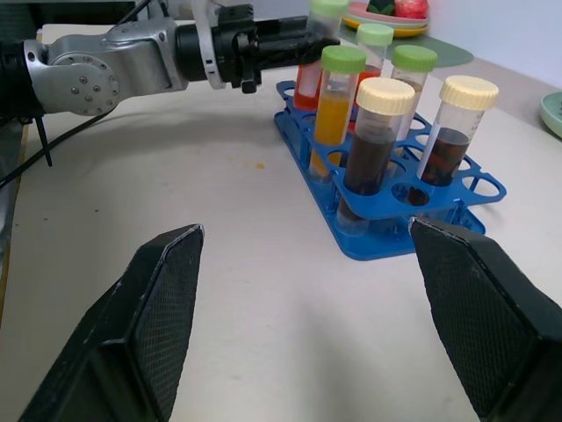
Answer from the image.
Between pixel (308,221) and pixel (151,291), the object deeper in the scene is pixel (308,221).
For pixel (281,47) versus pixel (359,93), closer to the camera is pixel (359,93).
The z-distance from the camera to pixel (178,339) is 7.6 centimeters.
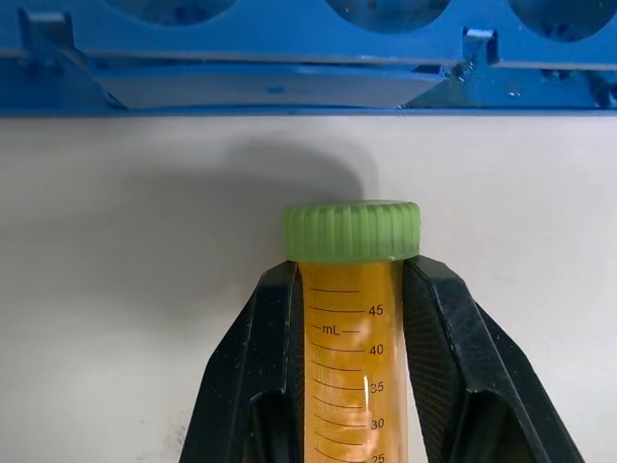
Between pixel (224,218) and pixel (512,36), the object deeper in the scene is pixel (224,218).
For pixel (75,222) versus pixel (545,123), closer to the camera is pixel (75,222).
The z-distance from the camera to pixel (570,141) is 13.1 centimeters.
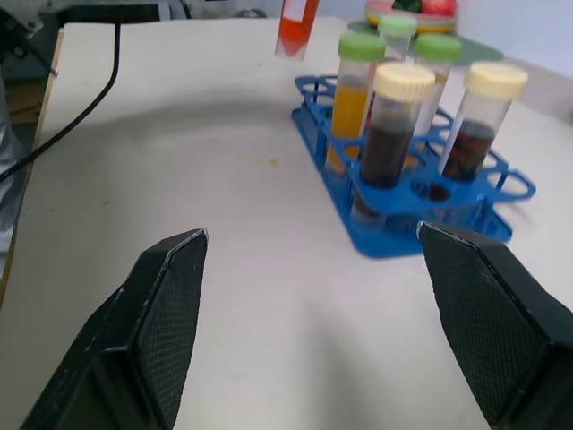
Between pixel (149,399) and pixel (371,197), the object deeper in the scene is pixel (371,197).
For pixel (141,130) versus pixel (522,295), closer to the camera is pixel (522,295).
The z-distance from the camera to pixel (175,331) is 7.2 centimeters.
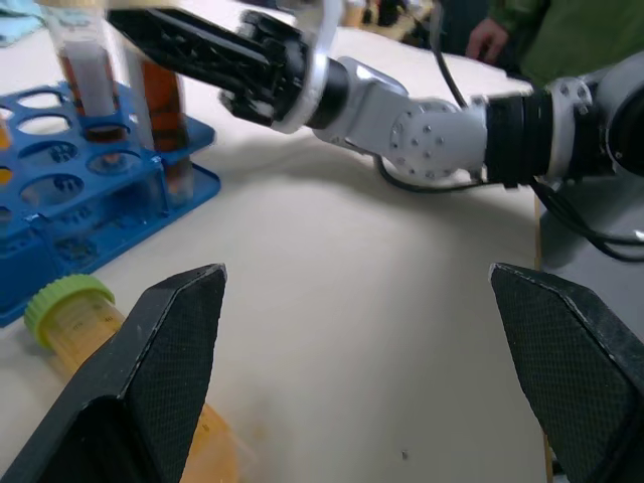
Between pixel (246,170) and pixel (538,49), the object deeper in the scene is pixel (538,49).
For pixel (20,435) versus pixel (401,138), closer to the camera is pixel (20,435).
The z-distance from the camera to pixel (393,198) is 30.1 centimeters.
